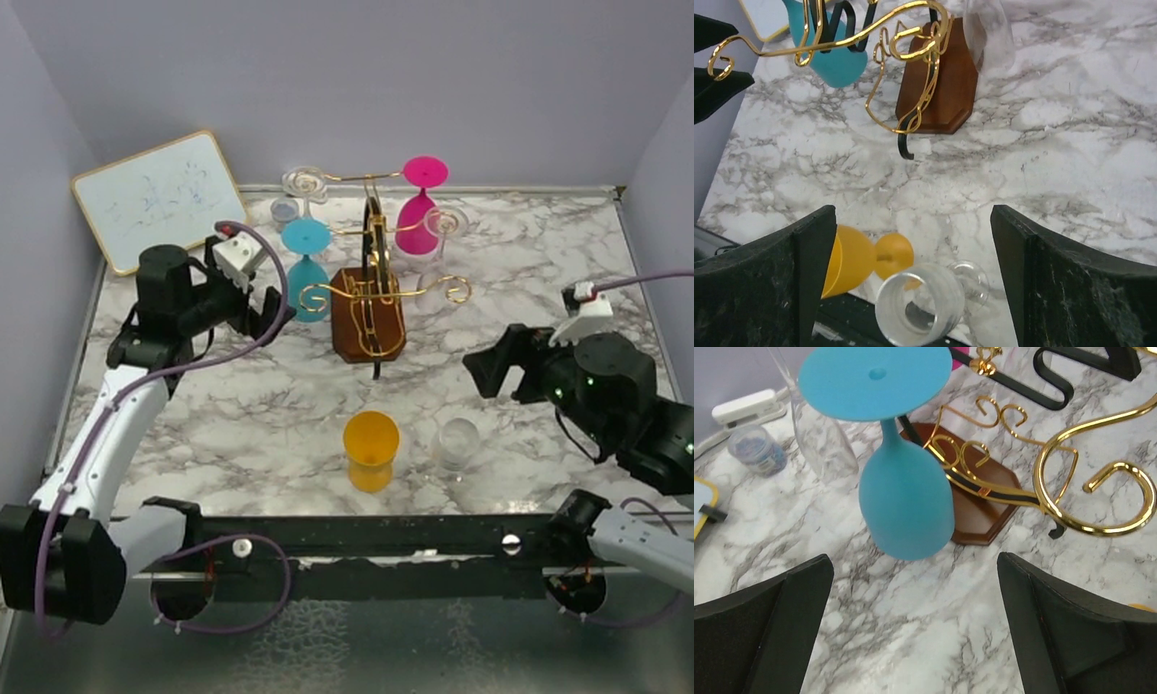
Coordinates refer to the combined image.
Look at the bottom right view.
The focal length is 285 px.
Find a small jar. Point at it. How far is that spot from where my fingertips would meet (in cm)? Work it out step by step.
Where the fingertips would meet: at (914, 559), depth ≈ 14.9 cm
Small jar: at (757, 448), depth ≈ 39.8 cm
Ahead = object depth − fingertip depth = 39.8 − 14.9 = 24.9 cm
Right of the fingertips ≈ -23.4 cm
Down from the fingertips ≈ -12.6 cm
Distance = √(ahead² + right² + down²) = √(24.9² + (-23.4)² + (-12.6)²) = 36.4 cm
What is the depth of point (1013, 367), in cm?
50.7
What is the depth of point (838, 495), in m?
0.421
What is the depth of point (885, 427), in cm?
17.4
